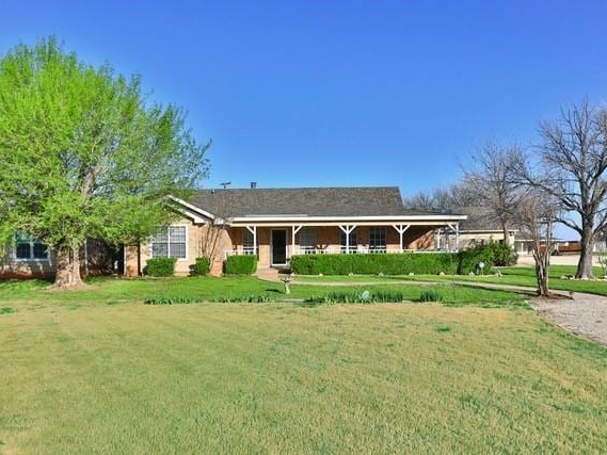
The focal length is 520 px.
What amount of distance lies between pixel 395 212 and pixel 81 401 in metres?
24.1

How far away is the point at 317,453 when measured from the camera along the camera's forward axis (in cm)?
385

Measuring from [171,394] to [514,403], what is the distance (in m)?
3.40

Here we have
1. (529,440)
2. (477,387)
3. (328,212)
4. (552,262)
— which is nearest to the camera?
(529,440)

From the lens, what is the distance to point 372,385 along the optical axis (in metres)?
5.67

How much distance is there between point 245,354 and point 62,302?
10575 millimetres

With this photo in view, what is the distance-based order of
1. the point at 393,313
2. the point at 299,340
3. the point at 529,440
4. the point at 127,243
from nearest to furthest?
the point at 529,440, the point at 299,340, the point at 393,313, the point at 127,243

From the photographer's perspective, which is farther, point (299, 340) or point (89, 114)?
point (89, 114)

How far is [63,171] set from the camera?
1756 centimetres

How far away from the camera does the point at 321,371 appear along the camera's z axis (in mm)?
6295

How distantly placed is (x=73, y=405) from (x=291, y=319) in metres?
6.44

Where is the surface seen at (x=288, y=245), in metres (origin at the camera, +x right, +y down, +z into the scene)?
(-0.83, 1.01, 28.89)

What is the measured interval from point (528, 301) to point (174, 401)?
1249cm

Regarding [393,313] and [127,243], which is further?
[127,243]

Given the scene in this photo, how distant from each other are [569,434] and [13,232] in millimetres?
17855

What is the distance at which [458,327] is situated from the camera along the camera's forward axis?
32.1ft

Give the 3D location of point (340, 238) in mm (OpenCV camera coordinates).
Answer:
(2054, 589, 28723)

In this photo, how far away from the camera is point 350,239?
28782 mm

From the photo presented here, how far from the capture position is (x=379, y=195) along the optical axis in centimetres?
3167

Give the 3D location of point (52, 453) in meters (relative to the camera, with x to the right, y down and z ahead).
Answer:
(-1.87, 1.68, 3.83)

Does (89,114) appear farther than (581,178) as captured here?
No

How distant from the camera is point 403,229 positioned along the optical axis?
2698 cm

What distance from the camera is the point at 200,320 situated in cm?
1096
